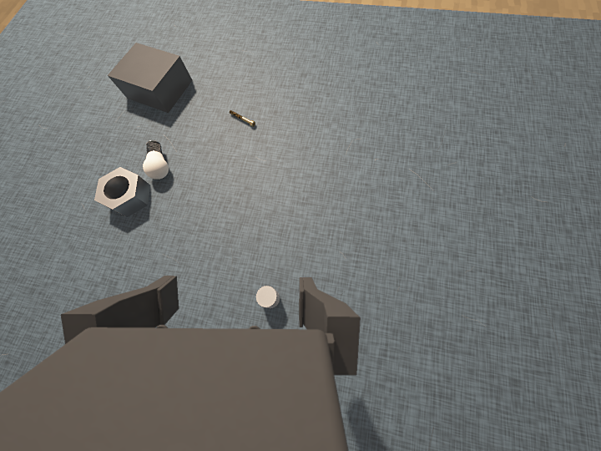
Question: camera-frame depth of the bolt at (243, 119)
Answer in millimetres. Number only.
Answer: 289

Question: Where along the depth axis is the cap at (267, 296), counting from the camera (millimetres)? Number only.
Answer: 211

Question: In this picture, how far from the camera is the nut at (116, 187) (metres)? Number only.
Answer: 0.266

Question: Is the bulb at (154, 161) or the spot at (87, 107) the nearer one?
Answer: bulb at (154, 161)

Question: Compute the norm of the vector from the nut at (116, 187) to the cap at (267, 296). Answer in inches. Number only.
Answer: 7.5

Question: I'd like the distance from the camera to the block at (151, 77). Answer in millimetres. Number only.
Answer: 282

